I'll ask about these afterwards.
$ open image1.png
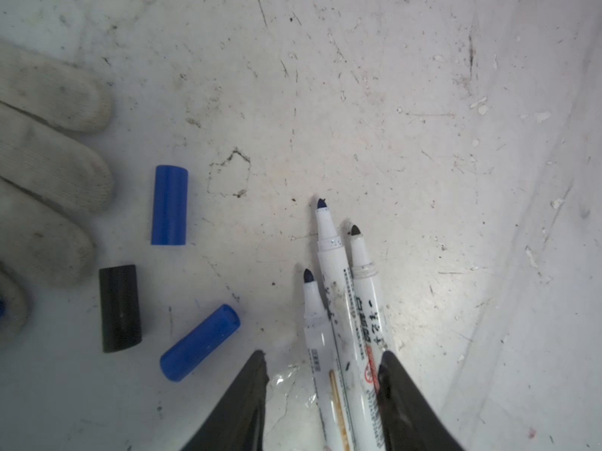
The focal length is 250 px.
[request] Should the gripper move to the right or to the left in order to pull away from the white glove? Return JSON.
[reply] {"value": "right"}
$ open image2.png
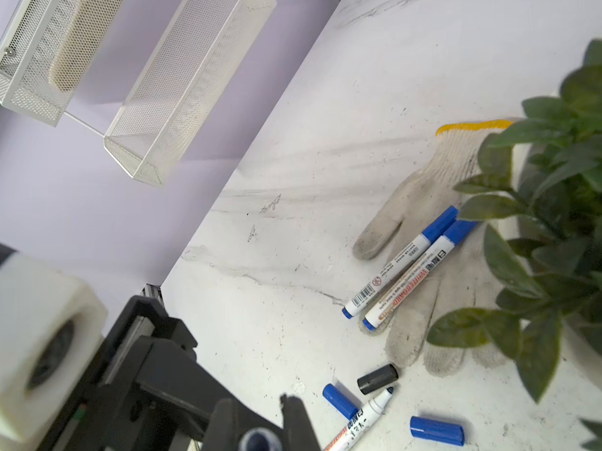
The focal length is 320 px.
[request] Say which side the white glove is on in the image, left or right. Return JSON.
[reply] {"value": "right"}
